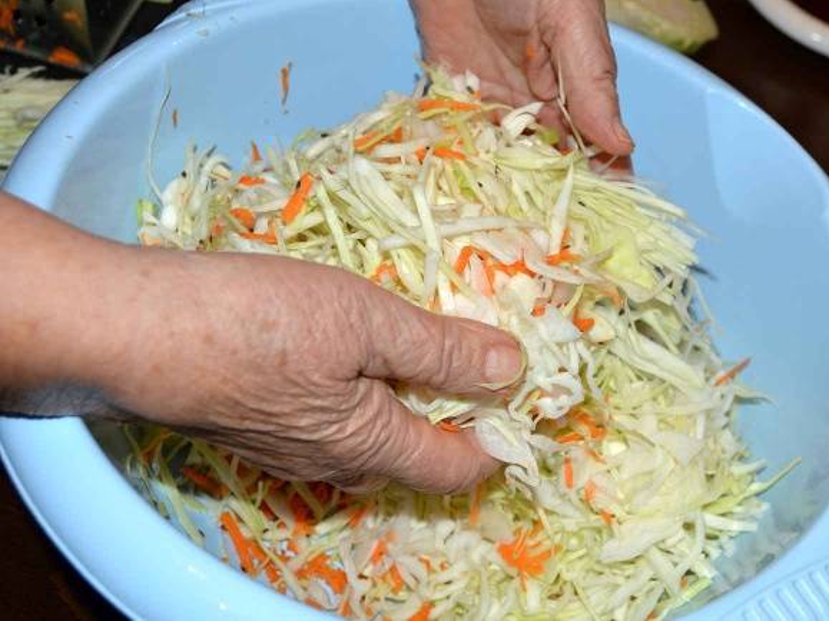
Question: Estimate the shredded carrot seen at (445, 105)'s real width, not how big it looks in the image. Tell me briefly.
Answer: The breadth of the shredded carrot seen at (445, 105) is about 0.3 centimeters.

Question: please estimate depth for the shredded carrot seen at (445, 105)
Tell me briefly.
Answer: In this image, the depth of the shredded carrot seen at (445, 105) is roughly 74.7 centimeters.

